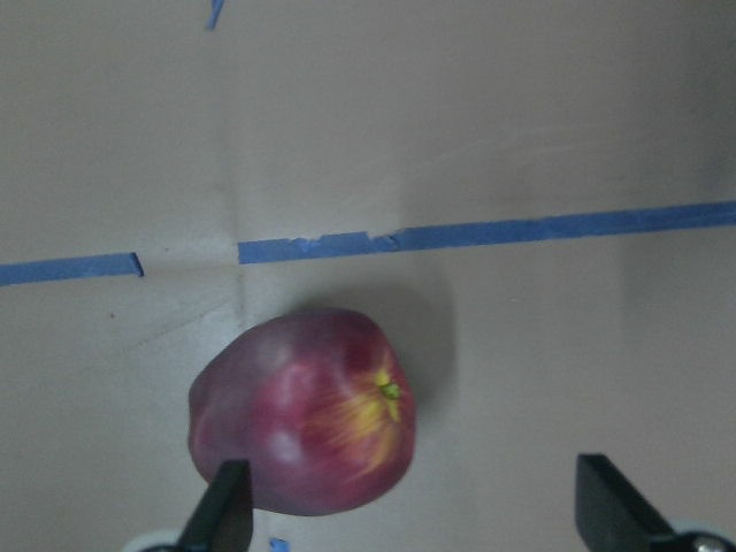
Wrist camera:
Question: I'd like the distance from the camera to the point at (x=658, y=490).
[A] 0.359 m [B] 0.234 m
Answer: [B] 0.234 m

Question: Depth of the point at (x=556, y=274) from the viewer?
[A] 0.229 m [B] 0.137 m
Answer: [A] 0.229 m

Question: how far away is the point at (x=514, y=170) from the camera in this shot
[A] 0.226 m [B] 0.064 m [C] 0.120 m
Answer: [A] 0.226 m

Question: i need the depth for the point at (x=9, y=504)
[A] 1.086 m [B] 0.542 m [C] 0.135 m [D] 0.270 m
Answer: [D] 0.270 m

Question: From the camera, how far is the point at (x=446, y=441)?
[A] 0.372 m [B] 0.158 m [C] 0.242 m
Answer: [C] 0.242 m

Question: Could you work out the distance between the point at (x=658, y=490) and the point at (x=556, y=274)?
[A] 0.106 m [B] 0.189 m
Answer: [A] 0.106 m

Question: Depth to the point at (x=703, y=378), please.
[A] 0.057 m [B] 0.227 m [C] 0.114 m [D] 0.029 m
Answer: [B] 0.227 m

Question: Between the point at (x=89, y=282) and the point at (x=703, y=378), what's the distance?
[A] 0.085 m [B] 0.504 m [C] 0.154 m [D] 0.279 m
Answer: [D] 0.279 m

